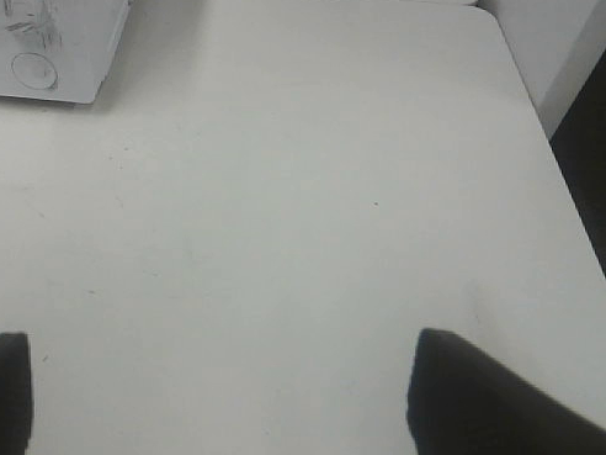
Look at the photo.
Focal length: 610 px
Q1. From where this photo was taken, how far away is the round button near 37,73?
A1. 50.4 centimeters

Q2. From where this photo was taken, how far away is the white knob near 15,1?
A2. 43.8 centimeters

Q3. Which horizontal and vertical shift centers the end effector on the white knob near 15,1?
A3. Left: 13.8 centimeters / up: 5.7 centimeters

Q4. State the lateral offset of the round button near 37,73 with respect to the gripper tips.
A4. Left: 14.1 centimeters

